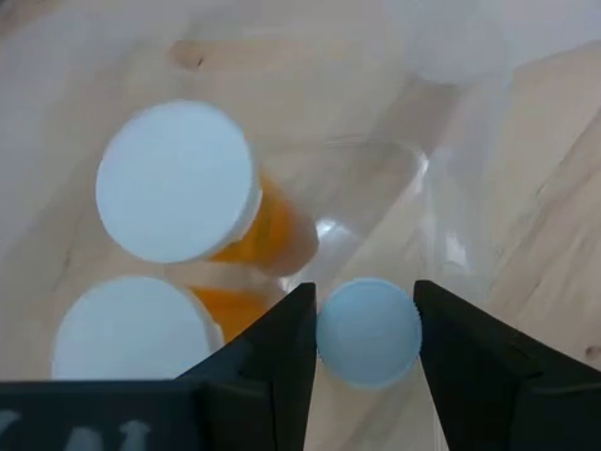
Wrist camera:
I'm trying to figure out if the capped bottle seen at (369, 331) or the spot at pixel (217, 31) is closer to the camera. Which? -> capped bottle seen at (369, 331)
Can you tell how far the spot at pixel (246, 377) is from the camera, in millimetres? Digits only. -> 60
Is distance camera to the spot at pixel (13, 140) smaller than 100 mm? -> Nope
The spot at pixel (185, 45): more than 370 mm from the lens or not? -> Nope
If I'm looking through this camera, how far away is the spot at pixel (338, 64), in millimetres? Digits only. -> 185
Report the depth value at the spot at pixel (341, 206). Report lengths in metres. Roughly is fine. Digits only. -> 0.18
